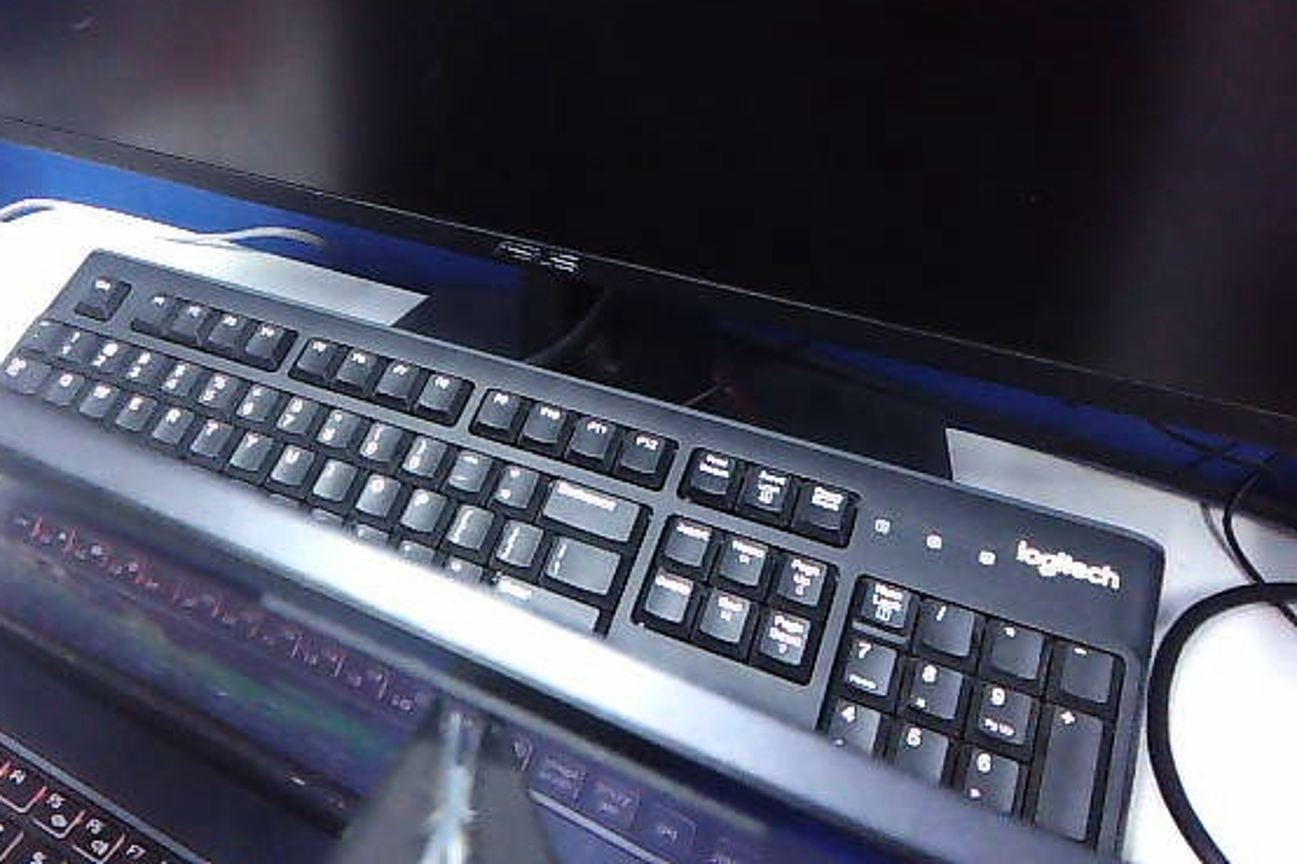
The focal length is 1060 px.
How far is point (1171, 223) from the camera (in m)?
0.240
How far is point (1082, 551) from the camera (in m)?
0.333
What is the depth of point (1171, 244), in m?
0.243
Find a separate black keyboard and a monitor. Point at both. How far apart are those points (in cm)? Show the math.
Separate black keyboard: pixel (951, 628), depth: about 32.4 cm
Monitor: pixel (883, 43), depth: about 24.4 cm
Offset across the image: about 16.5 cm
Depth offset = 32.4 - 24.4 = 8.0 cm
Total distance = sqrt(offset across the image^2 + depth offset^2) = sqrt(16.5^2 + 8.0^2) = 18.3 cm
